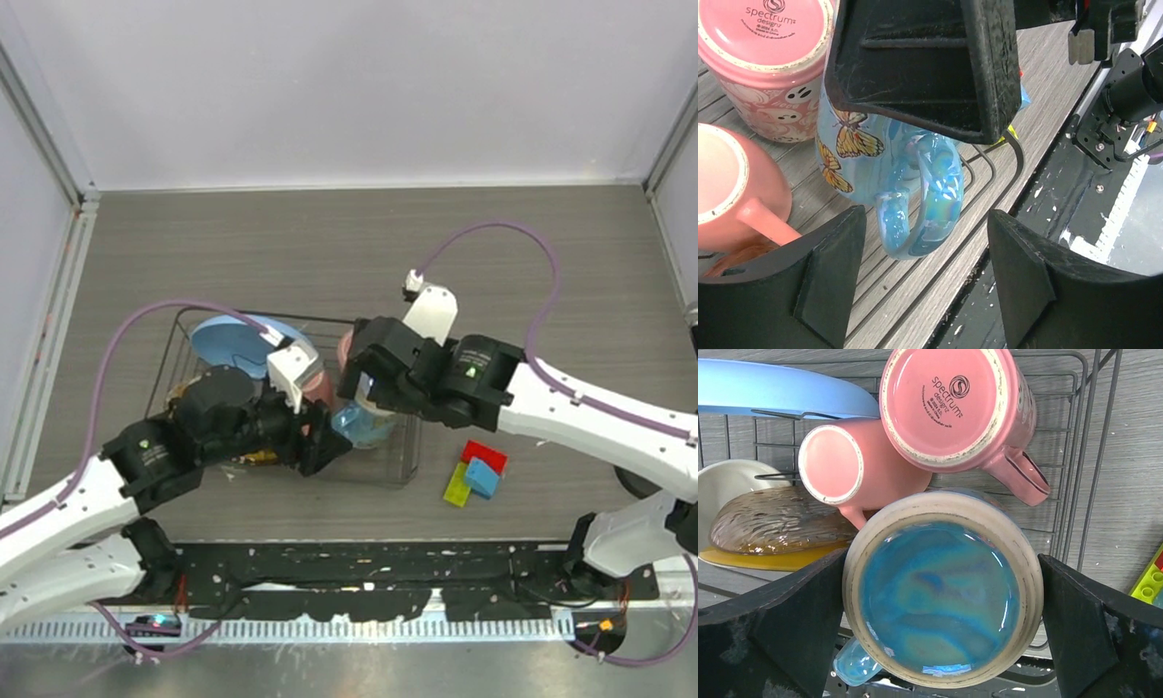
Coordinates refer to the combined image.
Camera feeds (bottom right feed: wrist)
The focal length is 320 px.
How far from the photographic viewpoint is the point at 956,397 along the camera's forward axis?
0.178 meters

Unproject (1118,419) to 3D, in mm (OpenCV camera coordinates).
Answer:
(163, -90, 262)

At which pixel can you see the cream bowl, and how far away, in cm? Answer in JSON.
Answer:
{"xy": [700, 494], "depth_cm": 31.4}

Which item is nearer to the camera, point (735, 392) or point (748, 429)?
point (735, 392)

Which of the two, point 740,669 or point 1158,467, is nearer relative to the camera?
point 740,669

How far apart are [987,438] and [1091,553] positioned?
18.5cm

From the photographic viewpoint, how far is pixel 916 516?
12.0 centimetres

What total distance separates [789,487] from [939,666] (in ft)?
0.930

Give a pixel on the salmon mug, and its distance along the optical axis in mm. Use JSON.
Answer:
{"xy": [856, 469], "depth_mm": 225}

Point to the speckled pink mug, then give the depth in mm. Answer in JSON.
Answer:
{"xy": [951, 404], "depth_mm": 180}

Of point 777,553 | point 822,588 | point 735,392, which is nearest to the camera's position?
point 822,588

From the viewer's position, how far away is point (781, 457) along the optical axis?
0.410 meters

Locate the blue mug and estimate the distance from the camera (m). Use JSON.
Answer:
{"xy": [940, 585], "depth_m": 0.126}

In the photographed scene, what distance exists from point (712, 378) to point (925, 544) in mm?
160

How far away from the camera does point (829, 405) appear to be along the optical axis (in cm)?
21.2

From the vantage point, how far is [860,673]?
157 millimetres

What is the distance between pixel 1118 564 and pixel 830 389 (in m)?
0.282

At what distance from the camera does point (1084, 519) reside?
28.6 centimetres

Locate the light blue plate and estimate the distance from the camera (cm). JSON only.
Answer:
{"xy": [747, 389], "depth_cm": 18.6}

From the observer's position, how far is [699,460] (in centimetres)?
47.2

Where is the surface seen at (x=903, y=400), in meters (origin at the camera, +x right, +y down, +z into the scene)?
(-0.016, -0.074, 0.190)

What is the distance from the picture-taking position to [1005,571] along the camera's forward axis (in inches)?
4.68

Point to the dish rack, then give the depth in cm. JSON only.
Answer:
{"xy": [1093, 458], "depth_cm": 27.5}
